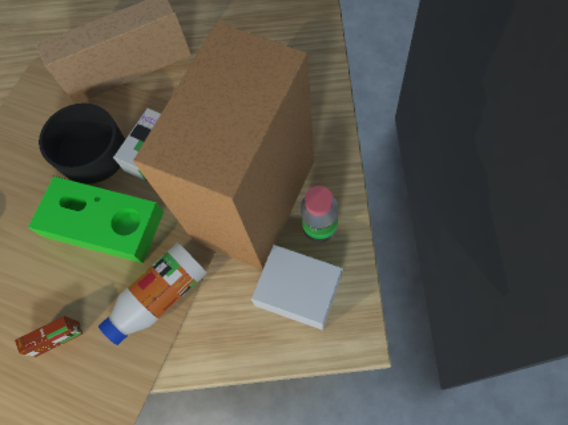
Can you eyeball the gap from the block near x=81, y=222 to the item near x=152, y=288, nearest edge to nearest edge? 0.022 m
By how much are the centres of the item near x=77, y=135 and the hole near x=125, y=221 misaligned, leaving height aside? 0.126 m
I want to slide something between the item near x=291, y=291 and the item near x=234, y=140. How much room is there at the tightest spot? 0.005 m
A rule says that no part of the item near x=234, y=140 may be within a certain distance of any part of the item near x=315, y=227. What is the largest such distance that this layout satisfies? 0.019 m
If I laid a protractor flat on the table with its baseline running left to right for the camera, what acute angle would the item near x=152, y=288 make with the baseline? 45°
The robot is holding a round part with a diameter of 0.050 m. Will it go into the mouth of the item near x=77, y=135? Yes
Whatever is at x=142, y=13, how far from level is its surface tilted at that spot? 0°
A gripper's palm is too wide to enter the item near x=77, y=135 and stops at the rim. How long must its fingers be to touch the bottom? 0.039 m
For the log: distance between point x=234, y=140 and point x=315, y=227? 0.186 m
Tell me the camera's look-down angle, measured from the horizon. 69°
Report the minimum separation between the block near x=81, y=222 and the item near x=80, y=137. 0.007 m
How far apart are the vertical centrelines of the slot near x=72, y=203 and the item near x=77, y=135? 0.082 m
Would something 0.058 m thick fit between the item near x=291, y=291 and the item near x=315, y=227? No
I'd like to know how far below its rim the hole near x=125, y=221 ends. 0.014 m
